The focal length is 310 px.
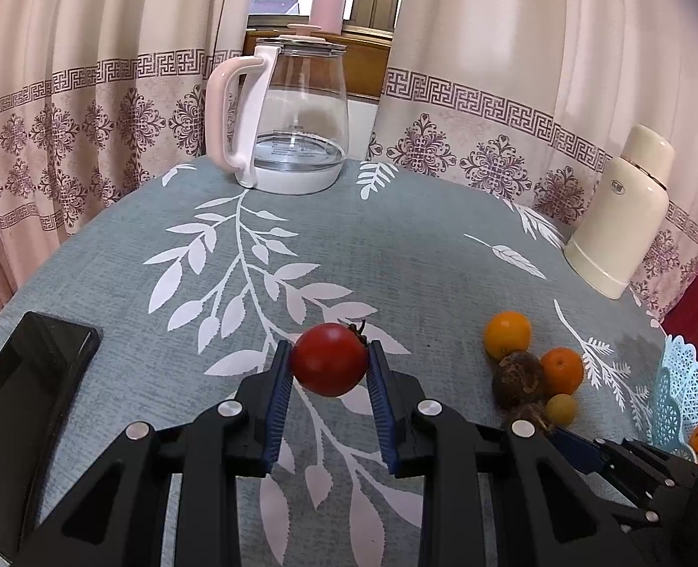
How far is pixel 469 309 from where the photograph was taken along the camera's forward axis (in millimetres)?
249

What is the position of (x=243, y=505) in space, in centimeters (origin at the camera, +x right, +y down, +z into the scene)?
(-4.6, 10.3, 11.0)

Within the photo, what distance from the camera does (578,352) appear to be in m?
0.23

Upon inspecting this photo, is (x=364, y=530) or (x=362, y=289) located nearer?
(x=364, y=530)

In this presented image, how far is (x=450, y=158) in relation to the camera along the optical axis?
1.715 ft

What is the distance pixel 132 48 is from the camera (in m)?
0.36

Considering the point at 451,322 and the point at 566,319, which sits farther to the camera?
the point at 566,319

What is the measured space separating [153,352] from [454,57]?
573 mm

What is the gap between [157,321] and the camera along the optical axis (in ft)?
0.57

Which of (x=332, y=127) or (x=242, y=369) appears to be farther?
(x=332, y=127)

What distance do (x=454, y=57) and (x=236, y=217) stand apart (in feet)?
1.47

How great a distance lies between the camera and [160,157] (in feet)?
1.60

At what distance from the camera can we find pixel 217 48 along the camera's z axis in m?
0.41

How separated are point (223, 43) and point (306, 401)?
586 millimetres

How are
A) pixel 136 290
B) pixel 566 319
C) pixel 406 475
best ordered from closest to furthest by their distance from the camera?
pixel 406 475
pixel 136 290
pixel 566 319

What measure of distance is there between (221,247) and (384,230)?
163 mm

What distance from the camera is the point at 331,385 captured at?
112 millimetres

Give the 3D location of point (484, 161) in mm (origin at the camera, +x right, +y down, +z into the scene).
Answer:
(257, -226, 513)

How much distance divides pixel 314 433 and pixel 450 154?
0.53 m

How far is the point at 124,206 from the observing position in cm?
25.4

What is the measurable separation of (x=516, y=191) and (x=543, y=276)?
0.28 meters

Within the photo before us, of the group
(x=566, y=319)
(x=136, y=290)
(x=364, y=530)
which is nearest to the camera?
(x=364, y=530)

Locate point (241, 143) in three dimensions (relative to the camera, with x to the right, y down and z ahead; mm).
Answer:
(-121, -160, 313)
